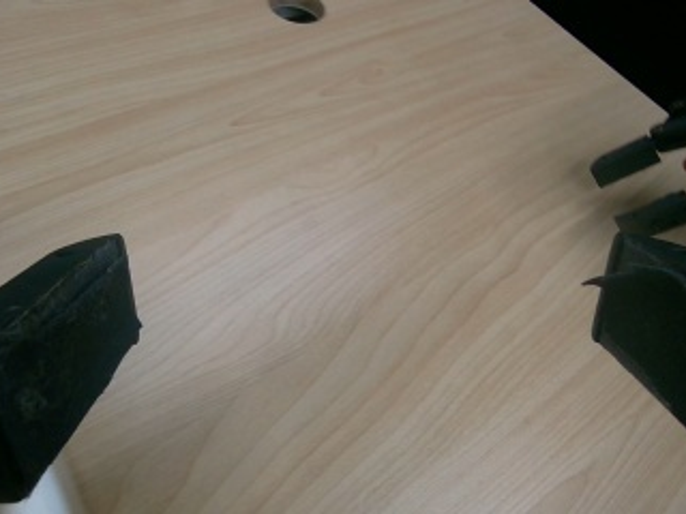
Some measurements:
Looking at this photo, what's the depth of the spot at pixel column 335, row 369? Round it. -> about 25 centimeters
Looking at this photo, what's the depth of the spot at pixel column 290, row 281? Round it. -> about 27 centimeters
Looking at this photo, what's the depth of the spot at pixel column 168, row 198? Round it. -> about 28 centimeters
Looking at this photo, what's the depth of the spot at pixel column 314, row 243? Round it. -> about 28 centimeters
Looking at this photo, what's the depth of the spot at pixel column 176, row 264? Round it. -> about 26 centimeters
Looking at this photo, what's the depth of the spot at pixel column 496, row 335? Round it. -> about 28 centimeters
